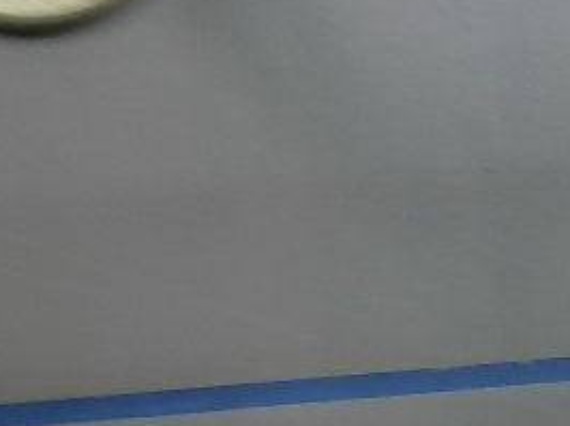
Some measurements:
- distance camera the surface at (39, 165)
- around 0.357 m
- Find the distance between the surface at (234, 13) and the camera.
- around 0.378 m
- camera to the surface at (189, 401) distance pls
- around 0.358 m
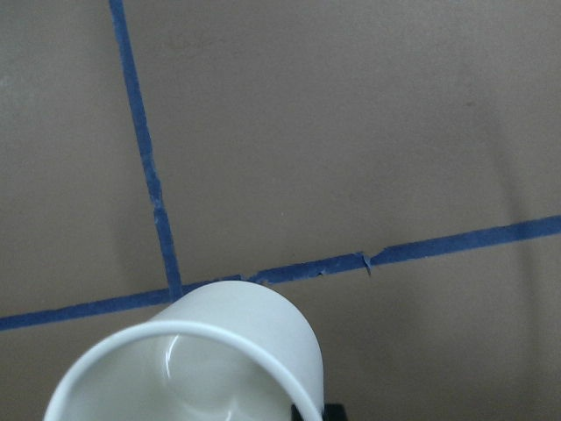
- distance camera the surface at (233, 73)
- around 0.259 m
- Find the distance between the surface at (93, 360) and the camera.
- around 0.147 m
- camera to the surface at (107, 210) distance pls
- around 0.280 m
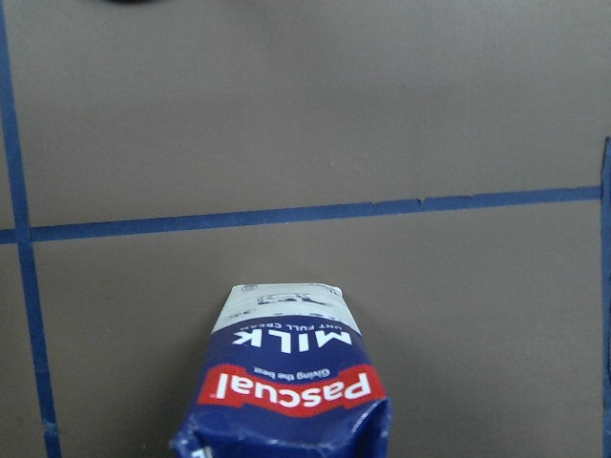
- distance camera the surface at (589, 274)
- around 0.317 m
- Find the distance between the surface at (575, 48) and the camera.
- around 0.302 m
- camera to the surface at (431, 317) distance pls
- around 0.314 m
